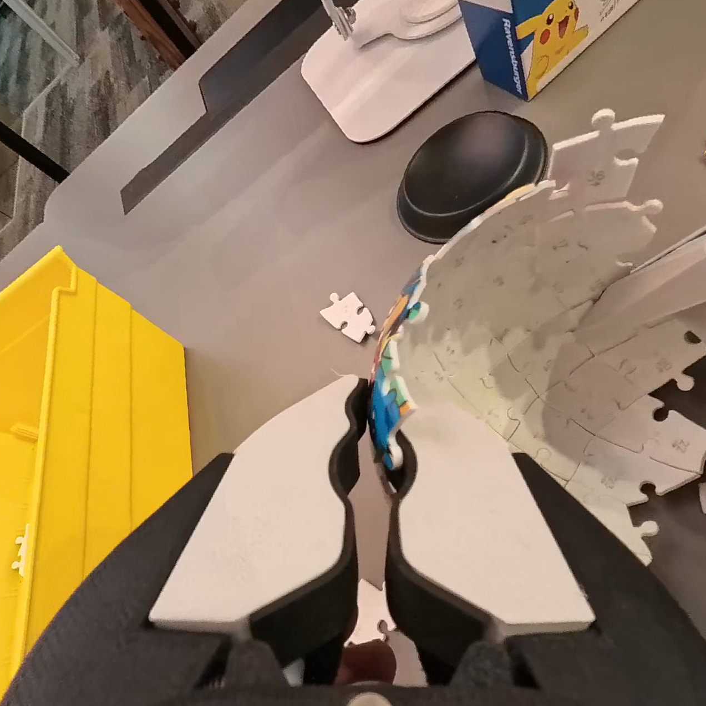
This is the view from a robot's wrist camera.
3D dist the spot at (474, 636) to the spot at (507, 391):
12.7 centimetres
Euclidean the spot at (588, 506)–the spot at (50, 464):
23.3 centimetres
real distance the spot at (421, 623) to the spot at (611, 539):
3.5 centimetres
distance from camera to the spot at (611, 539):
6.9 centimetres
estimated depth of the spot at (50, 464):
20.5 centimetres
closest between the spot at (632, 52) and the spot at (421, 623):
The spot at (421, 623)
